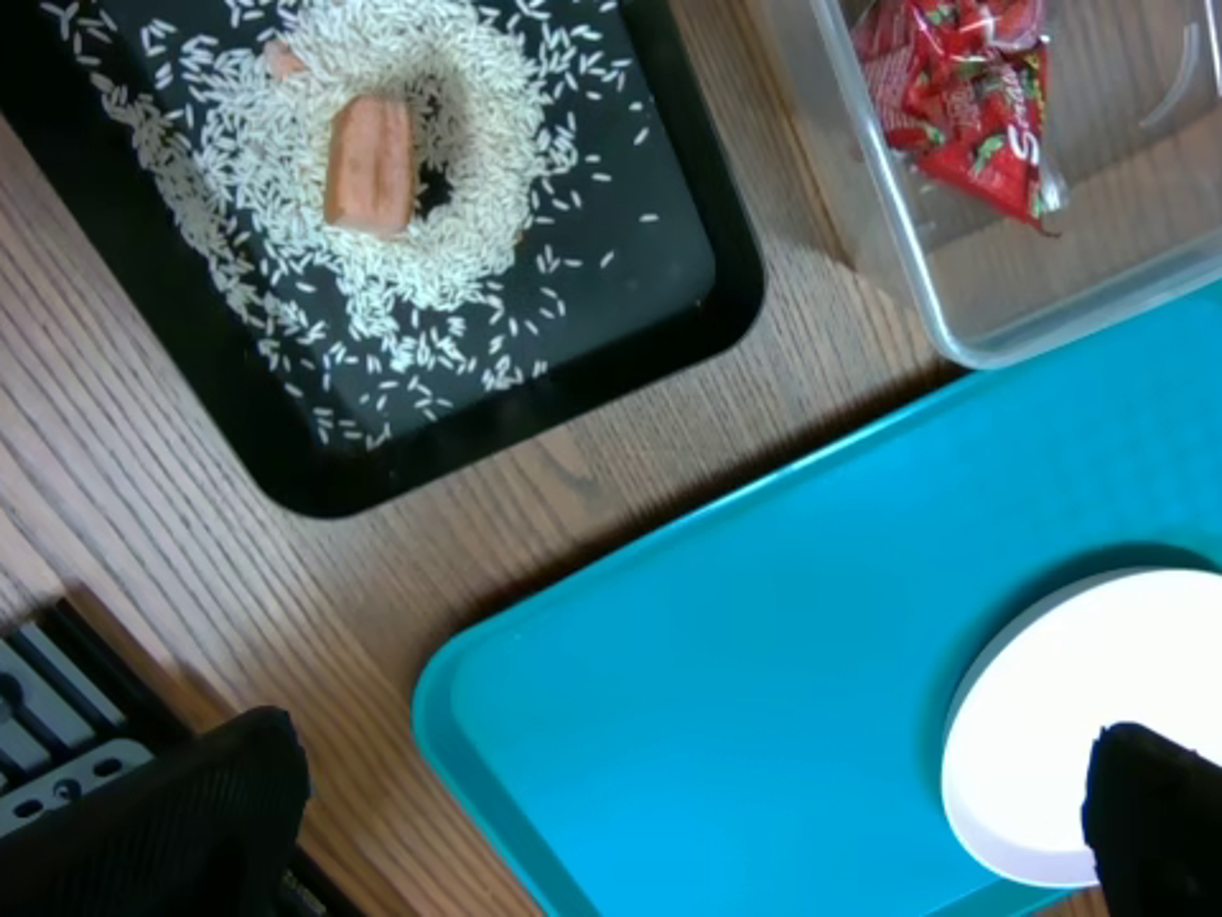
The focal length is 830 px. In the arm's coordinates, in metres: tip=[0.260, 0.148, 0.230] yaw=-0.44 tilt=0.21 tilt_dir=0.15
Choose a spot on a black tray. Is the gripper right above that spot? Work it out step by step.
Black tray: at (640, 340)
Spot straight below the gripper: (590, 343)
Error right in the image ≈ 0.019 m
Error up in the image ≈ 0.001 m
Image right, in the arm's axes = (cos(yaw), sin(yaw)) = (cos(-0.44), sin(-0.44)) = (0.905, -0.426)
Image up, in the arm's axes = (-sin(yaw), cos(yaw)) = (0.426, 0.905)
Move = error right × image right + error up × image up = 0.019 × (0.905, -0.426) + 0.001 × (0.426, 0.905) = (0.018, -0.007) m
Goal = tip + move = (0.260, 0.148) + (0.018, -0.007) = (0.278, 0.141) m
Distance to move = √(0.018² + (-0.007)²) = 0.019 m
Lined up (within 0.02 m)? 0.019 < 0.02, so yes
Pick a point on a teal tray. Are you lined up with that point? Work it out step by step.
Teal tray: at (681, 722)
Spot straight below the gripper: (590, 343)
Error right in the image ≈ 0.036 m
Error up in the image ≈ -0.178 m
Image right, in the arm's axes = (cos(yaw), sin(yaw)) = (cos(-0.44), sin(-0.44)) = (0.905, -0.426)
Image up, in the arm's axes = (-sin(yaw), cos(yaw)) = (0.426, 0.905)
Move = error right × image right + error up × image up = 0.036 × (0.905, -0.426) + (-0.178) × (0.426, 0.905) = (-0.043, -0.176) m
Goal = tip + move = (0.260, 0.148) + (-0.043, -0.176) = (0.217, -0.028) m
Distance to move = √((-0.043)² + (-0.176)²) = 0.181 m
Lined up (within 0.02 m)? 0.181 ≥ 0.02, so no
